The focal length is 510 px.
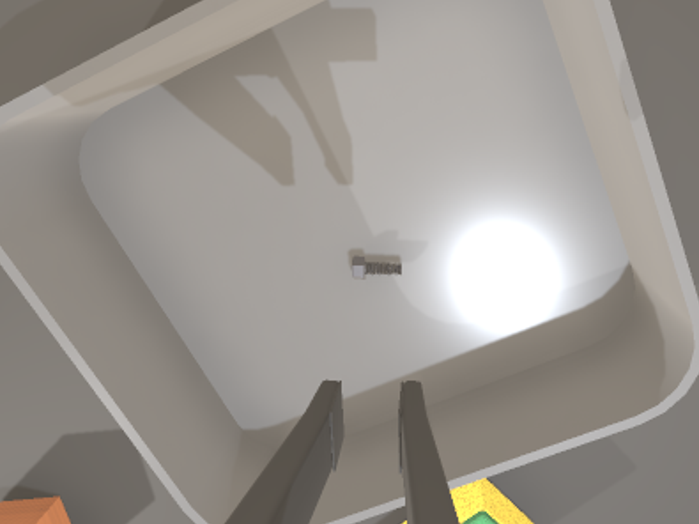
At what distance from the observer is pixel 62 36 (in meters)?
0.292

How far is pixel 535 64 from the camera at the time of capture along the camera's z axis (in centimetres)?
25.8

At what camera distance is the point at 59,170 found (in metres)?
0.297

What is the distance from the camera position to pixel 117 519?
408mm

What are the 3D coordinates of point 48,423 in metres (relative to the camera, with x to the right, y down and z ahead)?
(-0.202, 0.110, 0.384)

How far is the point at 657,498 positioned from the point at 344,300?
0.266 m

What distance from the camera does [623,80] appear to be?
0.627 ft

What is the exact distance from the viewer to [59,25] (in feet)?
0.954

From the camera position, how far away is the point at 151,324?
0.324 metres

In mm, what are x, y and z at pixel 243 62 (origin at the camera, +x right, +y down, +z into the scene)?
(-54, -106, 280)

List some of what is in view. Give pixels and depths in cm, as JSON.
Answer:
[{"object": "bin", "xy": [331, 154], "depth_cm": 29.0}, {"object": "bolt", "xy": [372, 268], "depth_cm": 30.0}]

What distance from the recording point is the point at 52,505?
15.65 inches

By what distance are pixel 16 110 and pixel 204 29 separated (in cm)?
8.4
